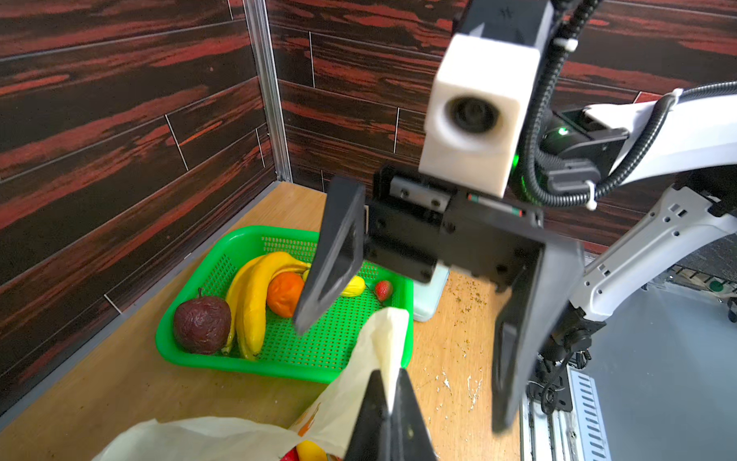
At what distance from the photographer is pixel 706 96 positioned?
0.193 metres

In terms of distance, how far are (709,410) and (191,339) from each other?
2.760 ft

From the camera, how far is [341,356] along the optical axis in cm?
48.1

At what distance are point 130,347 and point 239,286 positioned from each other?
202mm

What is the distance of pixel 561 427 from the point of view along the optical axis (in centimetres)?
41.0

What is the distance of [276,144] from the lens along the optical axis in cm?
82.4

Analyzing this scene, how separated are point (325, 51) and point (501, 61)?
657 millimetres

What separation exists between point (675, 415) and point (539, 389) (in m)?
0.229

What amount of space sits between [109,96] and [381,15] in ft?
1.574

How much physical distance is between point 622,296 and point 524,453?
25.7cm

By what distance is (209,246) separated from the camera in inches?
26.78

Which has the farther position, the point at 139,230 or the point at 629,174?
the point at 139,230

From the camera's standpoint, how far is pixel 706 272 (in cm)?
56.6

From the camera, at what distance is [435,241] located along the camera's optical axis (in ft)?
0.532

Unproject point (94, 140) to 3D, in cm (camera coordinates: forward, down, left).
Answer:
(43.8, -12.5, 40.5)

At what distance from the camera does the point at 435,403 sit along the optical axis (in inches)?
17.16

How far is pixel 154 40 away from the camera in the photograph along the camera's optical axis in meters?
0.477

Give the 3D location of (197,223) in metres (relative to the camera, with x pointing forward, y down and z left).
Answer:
(0.654, -0.015, 0.388)

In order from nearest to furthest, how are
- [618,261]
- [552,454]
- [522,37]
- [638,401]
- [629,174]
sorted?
1. [522,37]
2. [629,174]
3. [618,261]
4. [552,454]
5. [638,401]

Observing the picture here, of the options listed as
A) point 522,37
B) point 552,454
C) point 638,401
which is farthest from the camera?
point 638,401

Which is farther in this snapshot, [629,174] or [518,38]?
[629,174]

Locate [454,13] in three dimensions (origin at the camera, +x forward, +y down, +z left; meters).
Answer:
(0.499, -0.378, -0.163)

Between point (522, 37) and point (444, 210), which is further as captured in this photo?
point (444, 210)
